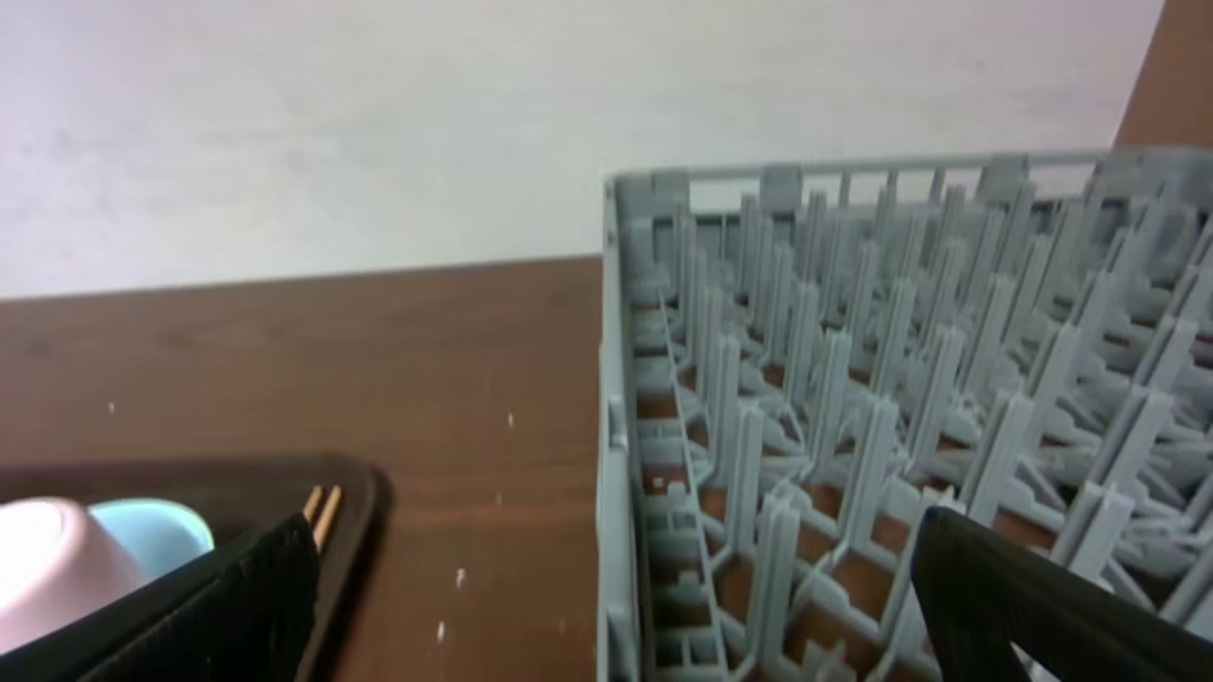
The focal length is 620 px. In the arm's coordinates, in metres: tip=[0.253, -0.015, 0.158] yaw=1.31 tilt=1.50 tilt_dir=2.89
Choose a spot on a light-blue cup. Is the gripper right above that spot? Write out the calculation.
Light-blue cup: pixel (158, 529)
Spot straight below the gripper: below the image
Error right in the image ≈ -0.208 m
Error up in the image ≈ 0.129 m
Image right, in the arm's axes = (cos(yaw), sin(yaw)) = (cos(1.31), sin(1.31)) = (0.258, 0.966)
Image up, in the arm's axes = (-sin(yaw), cos(yaw)) = (-0.966, 0.258)
Move = error right × image right + error up × image up = -0.208 × (0.258, 0.966) + 0.129 × (-0.966, 0.258) = (-0.178, -0.168) m
Target = tip + move = (0.253, -0.015) + (-0.178, -0.168) = (0.075, -0.183) m
Distance to move = √((-0.178)² + (-0.168)²) = 0.245 m
Lined up (within 0.02 m)? 0.245 ≥ 0.02, so no
